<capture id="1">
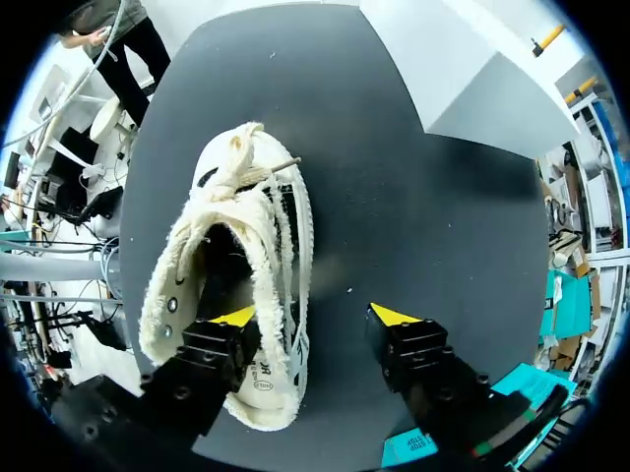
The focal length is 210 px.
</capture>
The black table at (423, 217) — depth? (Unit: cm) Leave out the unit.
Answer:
18.6
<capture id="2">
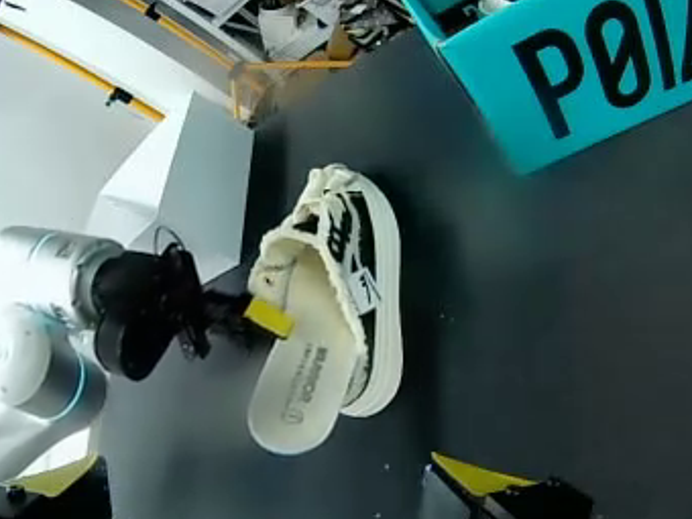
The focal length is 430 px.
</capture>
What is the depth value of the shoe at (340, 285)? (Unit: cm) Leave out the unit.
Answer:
32.8
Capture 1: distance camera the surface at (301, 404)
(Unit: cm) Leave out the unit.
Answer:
16.3
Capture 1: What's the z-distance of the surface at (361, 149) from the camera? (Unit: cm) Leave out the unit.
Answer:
19.0
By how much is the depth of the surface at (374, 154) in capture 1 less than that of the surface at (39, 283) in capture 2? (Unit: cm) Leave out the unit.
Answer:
15.4
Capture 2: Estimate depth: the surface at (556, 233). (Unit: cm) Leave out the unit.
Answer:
31.9
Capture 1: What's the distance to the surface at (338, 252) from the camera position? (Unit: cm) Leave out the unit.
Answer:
18.1
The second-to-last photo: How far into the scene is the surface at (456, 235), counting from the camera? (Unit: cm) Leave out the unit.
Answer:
18.6
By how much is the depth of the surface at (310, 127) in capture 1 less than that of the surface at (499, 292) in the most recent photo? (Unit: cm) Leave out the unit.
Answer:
14.1
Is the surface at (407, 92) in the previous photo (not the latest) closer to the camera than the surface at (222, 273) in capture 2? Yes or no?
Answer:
Yes
